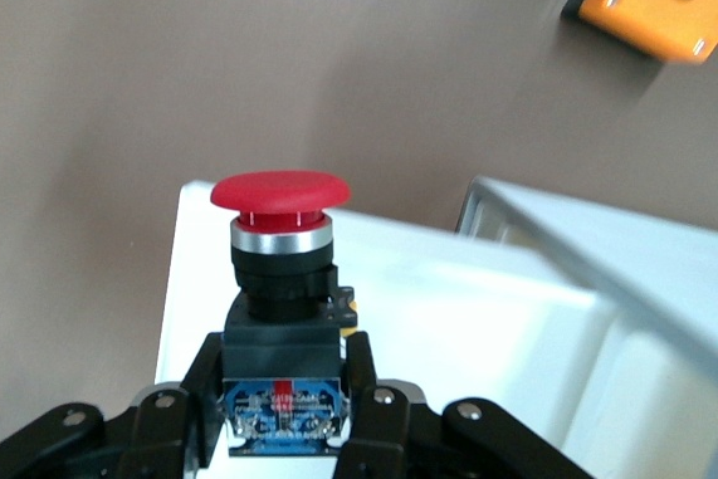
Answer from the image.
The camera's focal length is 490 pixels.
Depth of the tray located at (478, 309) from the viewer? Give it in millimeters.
It's 249 millimeters away.
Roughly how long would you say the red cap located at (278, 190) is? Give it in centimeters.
I'd guess 3.9 centimeters.
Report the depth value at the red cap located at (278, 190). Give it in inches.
5.4 inches or so.
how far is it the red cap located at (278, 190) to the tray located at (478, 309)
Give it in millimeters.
About 158 millimeters apart.
